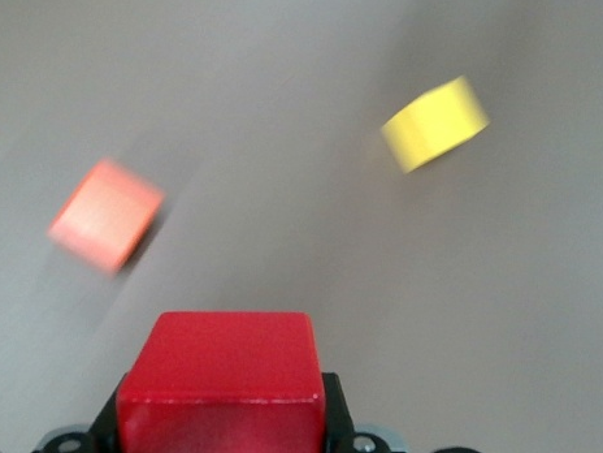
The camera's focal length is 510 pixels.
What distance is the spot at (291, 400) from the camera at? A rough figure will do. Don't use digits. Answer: One hundred nineteen millimetres
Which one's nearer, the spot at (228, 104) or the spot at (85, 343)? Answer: The spot at (85, 343)
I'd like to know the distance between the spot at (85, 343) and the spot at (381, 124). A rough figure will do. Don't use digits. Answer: Three hundred fifteen millimetres
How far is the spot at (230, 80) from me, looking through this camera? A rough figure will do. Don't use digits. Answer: Four hundred twenty-eight millimetres
